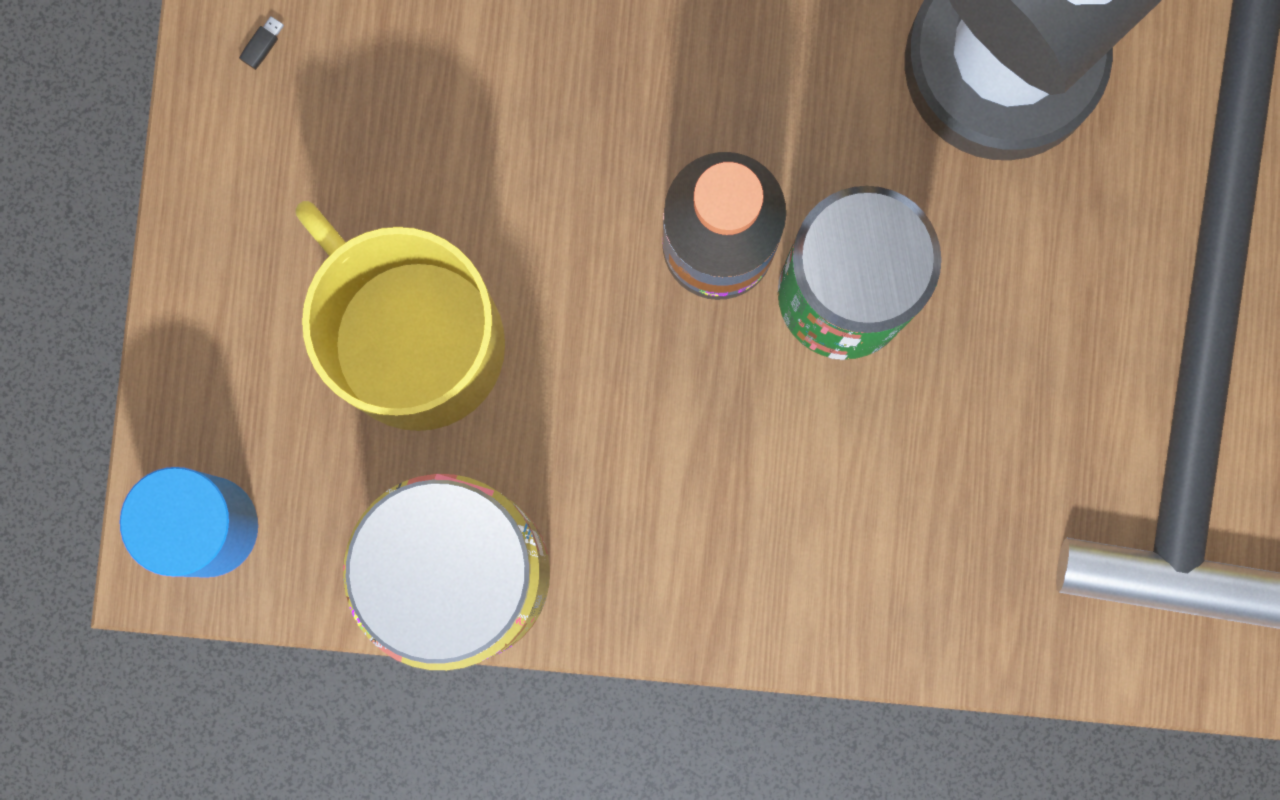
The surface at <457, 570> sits 95.3 cm from the camera.
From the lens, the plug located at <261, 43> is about 110.7 cm away.
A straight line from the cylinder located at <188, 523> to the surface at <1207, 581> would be 48.2 cm long.
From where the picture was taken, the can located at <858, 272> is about 98.0 cm away.
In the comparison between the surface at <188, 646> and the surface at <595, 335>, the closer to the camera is the surface at <595, 335>.
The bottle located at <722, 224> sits 96.9 cm from the camera.
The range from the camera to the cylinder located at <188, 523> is 101.4 cm.
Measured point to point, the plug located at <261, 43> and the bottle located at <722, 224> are 28.3 cm apart.
